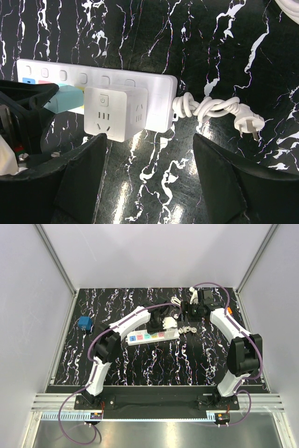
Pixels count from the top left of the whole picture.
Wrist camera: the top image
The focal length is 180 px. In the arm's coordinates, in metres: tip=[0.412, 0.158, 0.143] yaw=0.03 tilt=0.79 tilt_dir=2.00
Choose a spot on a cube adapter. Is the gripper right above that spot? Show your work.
Cube adapter: pixel (114, 112)
Where the gripper would land: (178, 116)
Gap right in the image: about -0.059 m
Gap up in the image: about 0.012 m
Image right, in the arm's axes = (cos(yaw), sin(yaw)) = (cos(0.03), sin(0.03)) = (1.000, 0.030)
Image up, in the arm's axes = (-sin(yaw), cos(yaw)) = (-0.030, 1.000)
Move = gap right * image right + gap up * image up = -0.059 * (1.000, 0.030) + 0.012 * (-0.030, 1.000) = (-0.059, 0.010) m
New position = tip + move = (0.412, 0.158) + (-0.059, 0.010) = (0.353, 0.168) m
Length of the move = sqrt((-0.059)^2 + 0.010^2) = 0.060 m
Lined up (within 0.02 m)? 0.060 >= 0.02, so no
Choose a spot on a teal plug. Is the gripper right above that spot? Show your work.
Teal plug: pixel (65, 100)
Where the gripper would land: (178, 116)
Gap right in the image: about -0.144 m
Gap up in the image: about 0.023 m
Image right, in the arm's axes = (cos(yaw), sin(yaw)) = (cos(0.03), sin(0.03)) = (1.000, 0.030)
Image up, in the arm's axes = (-sin(yaw), cos(yaw)) = (-0.030, 1.000)
Move = gap right * image right + gap up * image up = -0.144 * (1.000, 0.030) + 0.023 * (-0.030, 1.000) = (-0.145, 0.019) m
New position = tip + move = (0.412, 0.158) + (-0.145, 0.019) = (0.267, 0.177) m
Length of the move = sqrt((-0.145)^2 + 0.019^2) = 0.146 m
Lined up (within 0.02 m)? 0.146 >= 0.02, so no
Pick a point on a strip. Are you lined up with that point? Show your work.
Strip: pixel (94, 75)
Where the gripper would land: (178, 116)
Gap right in the image: about -0.130 m
Gap up in the image: about 0.058 m
Image right, in the arm's axes = (cos(yaw), sin(yaw)) = (cos(0.03), sin(0.03)) = (1.000, 0.030)
Image up, in the arm's axes = (-sin(yaw), cos(yaw)) = (-0.030, 1.000)
Move = gap right * image right + gap up * image up = -0.130 * (1.000, 0.030) + 0.058 * (-0.030, 1.000) = (-0.132, 0.054) m
New position = tip + move = (0.412, 0.158) + (-0.132, 0.054) = (0.280, 0.212) m
Length of the move = sqrt((-0.132)^2 + 0.054^2) = 0.143 m
Lined up (within 0.02 m)? 0.143 >= 0.02, so no
